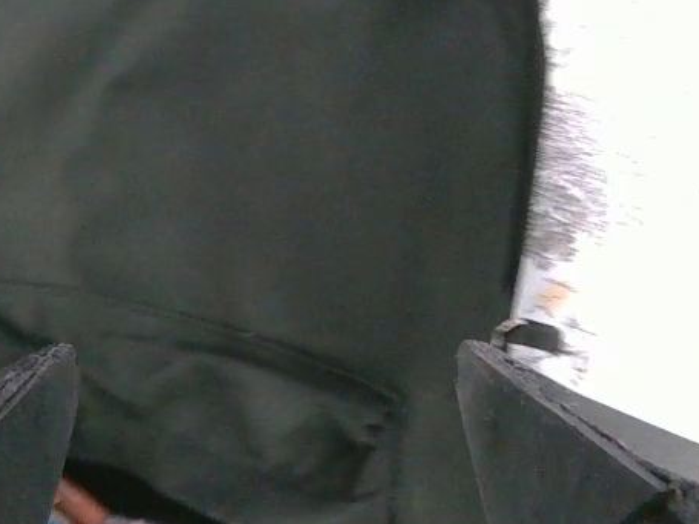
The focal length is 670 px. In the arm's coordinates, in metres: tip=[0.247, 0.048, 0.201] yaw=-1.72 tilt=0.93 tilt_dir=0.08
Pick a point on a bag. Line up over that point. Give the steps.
Bag: at (211, 100)
Going straight down, the gripper lands at: (341, 332)
Error right in the picture ≈ -0.055 m
Error up in the picture ≈ 0.092 m
Picture right, in the arm's axes = (cos(yaw), sin(yaw)) = (cos(-1.72), sin(-1.72)) = (-0.149, -0.989)
Picture up, in the arm's axes = (-sin(yaw), cos(yaw)) = (0.989, -0.149)
Move = error right × picture right + error up × picture up = -0.055 × (-0.149, -0.989) + 0.092 × (0.989, -0.149) = (0.099, 0.041) m
Goal = tip + move = (0.247, 0.048) + (0.099, 0.041) = (0.346, 0.089) m
Distance to move = √(0.099² + 0.041²) = 0.107 m
Lined up before the move (within 0.02 m)? 0.107 ≥ 0.02, so no
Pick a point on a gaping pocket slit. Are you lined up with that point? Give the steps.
Gaping pocket slit: at (232, 438)
Going straight down, the gripper lands at: (341, 332)
Error right in the picture ≈ -0.041 m
Error up in the picture ≈ -0.039 m
Picture right, in the arm's axes = (cos(yaw), sin(yaw)) = (cos(-1.72), sin(-1.72)) = (-0.149, -0.989)
Picture up, in the arm's axes = (-sin(yaw), cos(yaw)) = (0.989, -0.149)
Move = error right × picture right + error up × picture up = -0.041 × (-0.149, -0.989) + (-0.039) × (0.989, -0.149) = (-0.032, 0.046) m
Goal = tip + move = (0.247, 0.048) + (-0.032, 0.046) = (0.215, 0.094) m
Distance to move = √((-0.032)² + 0.046²) = 0.056 m
Lined up (within 0.02 m)? 0.056 ≥ 0.02, so no
